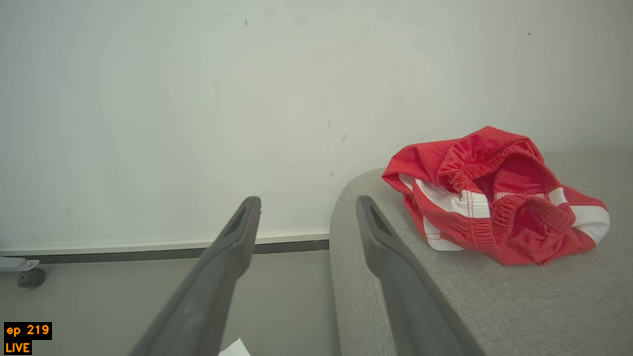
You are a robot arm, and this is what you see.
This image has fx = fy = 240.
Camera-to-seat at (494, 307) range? about 19.5 centimeters
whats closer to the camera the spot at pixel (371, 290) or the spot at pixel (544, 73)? the spot at pixel (371, 290)
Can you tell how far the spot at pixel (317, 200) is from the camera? about 63.9 centimeters
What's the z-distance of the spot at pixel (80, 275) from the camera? about 68.7 centimeters
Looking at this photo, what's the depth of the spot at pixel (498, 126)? about 54.5 centimeters
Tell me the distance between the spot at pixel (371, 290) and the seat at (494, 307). about 11.3 centimeters
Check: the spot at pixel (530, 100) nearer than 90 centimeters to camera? yep
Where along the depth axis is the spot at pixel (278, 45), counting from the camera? about 45.6 centimeters
